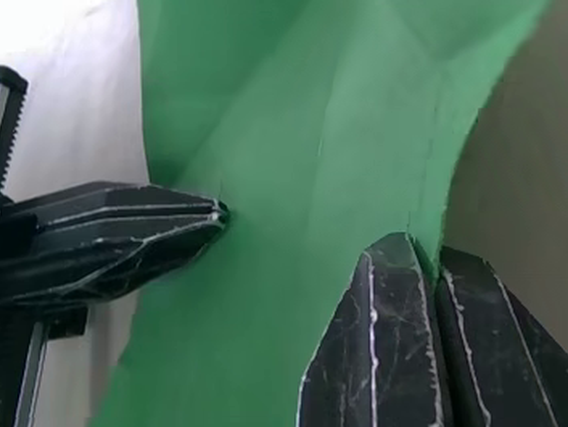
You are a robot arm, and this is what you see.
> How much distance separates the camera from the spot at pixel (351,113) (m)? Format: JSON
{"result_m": 0.134}
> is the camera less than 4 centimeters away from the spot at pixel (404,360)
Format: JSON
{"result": false}
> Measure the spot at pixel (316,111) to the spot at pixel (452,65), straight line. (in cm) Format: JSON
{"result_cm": 4.0}
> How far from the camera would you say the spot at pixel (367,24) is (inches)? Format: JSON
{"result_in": 5.2}
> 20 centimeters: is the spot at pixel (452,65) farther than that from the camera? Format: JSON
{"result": false}
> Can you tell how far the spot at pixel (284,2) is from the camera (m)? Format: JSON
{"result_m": 0.159}
